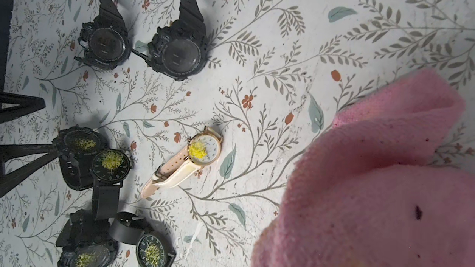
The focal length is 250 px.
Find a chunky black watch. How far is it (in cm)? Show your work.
Position in the image: (129, 231)
Opposite edges: (113, 221), (172, 265)
Span in the image = sqrt((172 - 113)**2 + (265 - 221)**2) = 74 px
Physical span ~ 7.7 cm
Distance from the camera = focal length * physical span / span in the image = 250 * 7.7 / 74 = 26.0 cm
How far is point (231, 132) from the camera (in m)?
0.250
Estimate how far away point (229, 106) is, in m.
0.255
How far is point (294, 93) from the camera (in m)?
0.222
